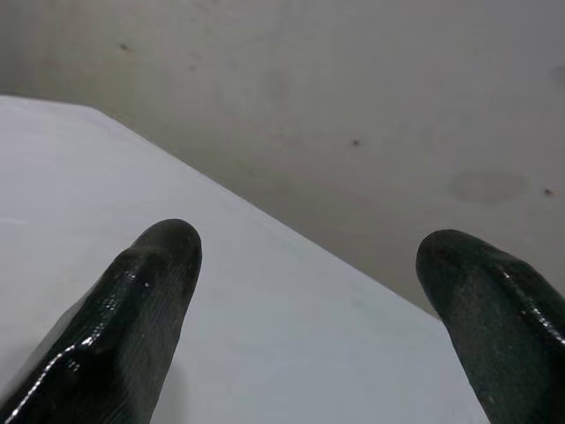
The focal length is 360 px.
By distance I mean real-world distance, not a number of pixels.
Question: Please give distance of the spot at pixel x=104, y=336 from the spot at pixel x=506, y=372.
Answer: 7.3 cm

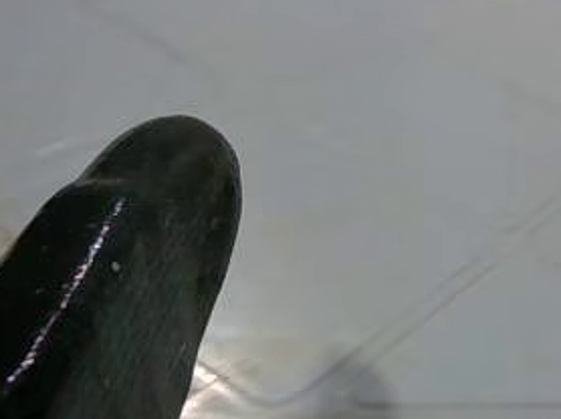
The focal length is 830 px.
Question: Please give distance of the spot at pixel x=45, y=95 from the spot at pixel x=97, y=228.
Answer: 20.8 cm

